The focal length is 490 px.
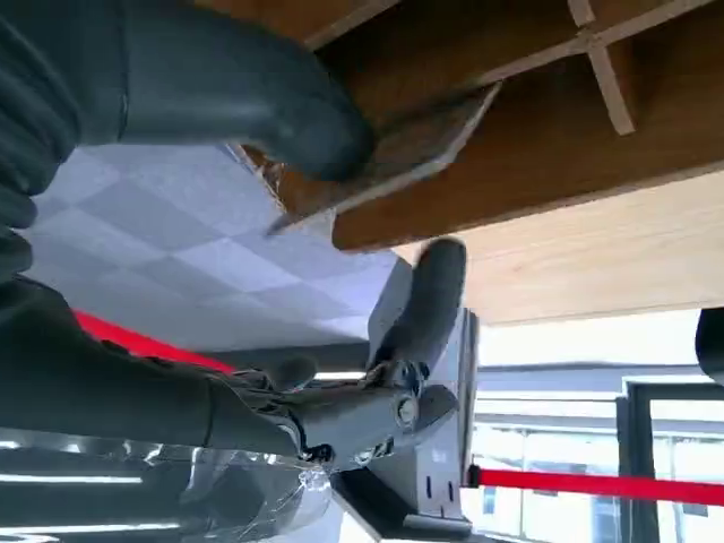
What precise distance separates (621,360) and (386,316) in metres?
2.23

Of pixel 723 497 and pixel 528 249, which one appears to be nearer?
pixel 528 249

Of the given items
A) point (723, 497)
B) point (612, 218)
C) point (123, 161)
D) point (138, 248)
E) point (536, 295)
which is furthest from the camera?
point (138, 248)

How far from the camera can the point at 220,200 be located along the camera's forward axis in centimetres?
200.3

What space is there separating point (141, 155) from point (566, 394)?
2.90 metres

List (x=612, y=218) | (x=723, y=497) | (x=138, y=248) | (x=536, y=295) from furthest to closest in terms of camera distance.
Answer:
(x=138, y=248), (x=723, y=497), (x=536, y=295), (x=612, y=218)

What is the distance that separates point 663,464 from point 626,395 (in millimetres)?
565

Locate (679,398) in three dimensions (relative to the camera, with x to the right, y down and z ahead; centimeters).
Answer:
(196.0, 78.6, 296.8)

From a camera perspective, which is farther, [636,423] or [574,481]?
[636,423]

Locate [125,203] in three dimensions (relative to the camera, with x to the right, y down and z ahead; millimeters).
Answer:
(-1055, -305, 2184)

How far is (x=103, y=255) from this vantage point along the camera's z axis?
9.253ft

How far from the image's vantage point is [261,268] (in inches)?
102.31

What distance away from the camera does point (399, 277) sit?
1445mm

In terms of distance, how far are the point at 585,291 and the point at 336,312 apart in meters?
2.59

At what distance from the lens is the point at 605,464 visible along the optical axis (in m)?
3.34

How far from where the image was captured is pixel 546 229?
1.288 ft

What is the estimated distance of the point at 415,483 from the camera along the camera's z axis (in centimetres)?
112.1

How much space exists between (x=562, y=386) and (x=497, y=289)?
10.195ft

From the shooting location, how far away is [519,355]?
3220 mm

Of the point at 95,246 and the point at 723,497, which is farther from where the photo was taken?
the point at 95,246

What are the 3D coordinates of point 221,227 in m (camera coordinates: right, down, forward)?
(-0.639, -0.198, 2.233)

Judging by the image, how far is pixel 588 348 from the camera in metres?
2.88

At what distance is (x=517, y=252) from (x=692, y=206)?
0.14m
